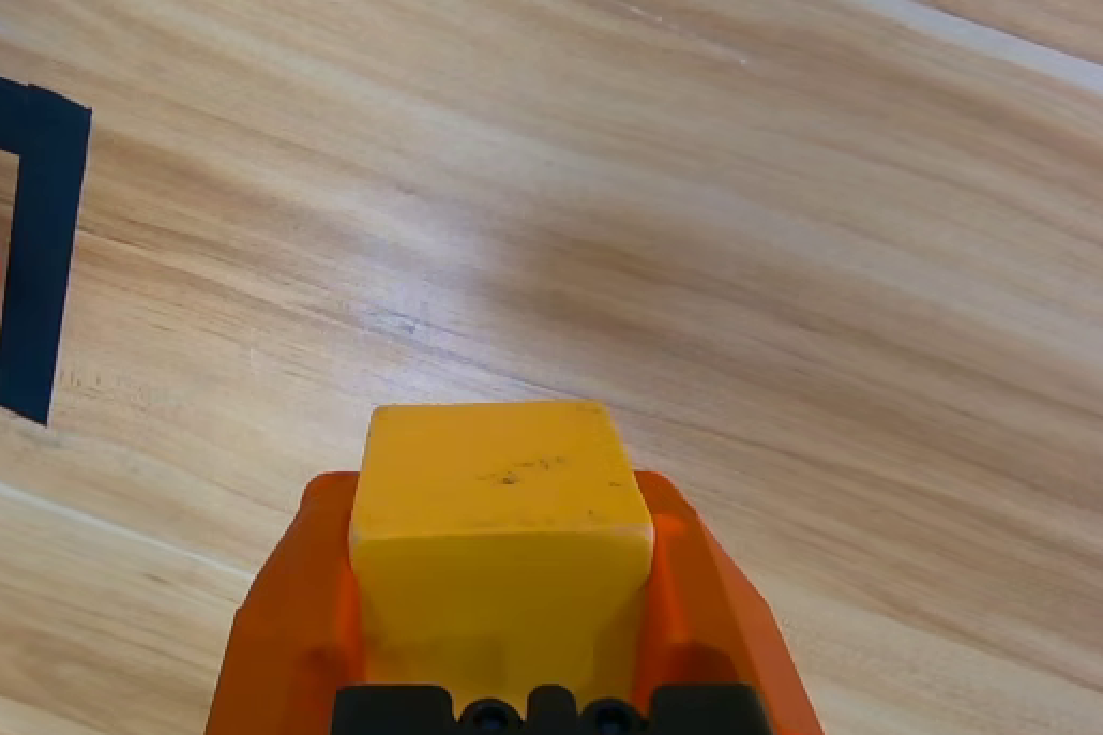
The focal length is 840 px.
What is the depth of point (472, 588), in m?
0.12
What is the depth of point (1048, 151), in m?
0.21
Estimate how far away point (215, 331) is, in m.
0.26
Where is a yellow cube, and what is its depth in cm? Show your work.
Location: (502, 521)
Edges: (352, 561), (649, 550)
Size in pixels = √((649 − 352)² + (561 − 550)²) = 297 px
Real size ≈ 4.1 cm
Depth = focal length × real size ÷ size in pixels = 840 × 4.1 ÷ 297 = 11.6 cm
